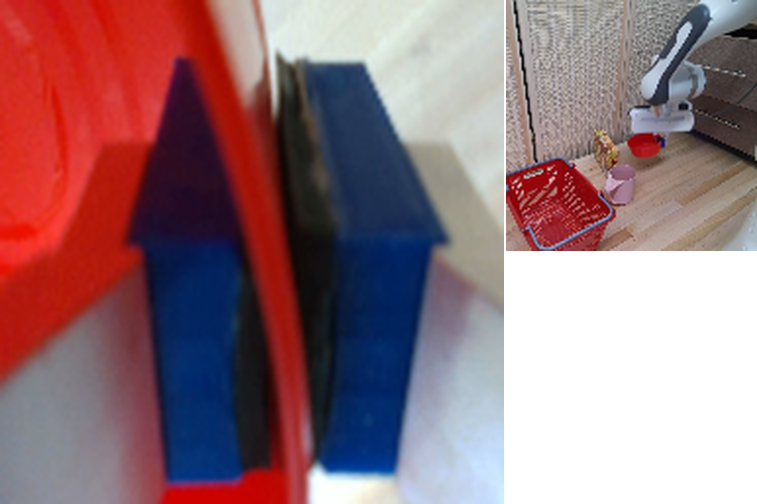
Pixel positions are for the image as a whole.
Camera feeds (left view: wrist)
the depth at the point at 411,127, in cm? Use a full sentence.

The camera is separated from the point at 411,127 by 20.4 cm.

What's the depth of the point at 308,29 in this frame, in cm? Use a full sentence.

The camera is separated from the point at 308,29 by 18.4 cm.

What's the distance from my viewpoint to the point at 328,53, in cm? Use a full sentence.

The point at 328,53 appears at a camera distance of 18.7 cm.

Give me the range from the camera to the point at 344,33. Use cm. Use a full sentence.

In this image, the depth of the point at 344,33 is roughly 18.4 cm.

What is the depth value of the point at 454,108, in cm? Use a full sentence.

The picture puts the point at 454,108 at a depth of 20.2 cm.

If I'm looking through this camera, how far away is the point at 442,45, in cm? Use a full sentence.

From where the picture was taken, the point at 442,45 is about 19.0 cm away.

How far away from the viewer does the point at 399,119 sit, in cm? Use a full sentence.

Seen from the camera, the point at 399,119 lies at a depth of 20.3 cm.

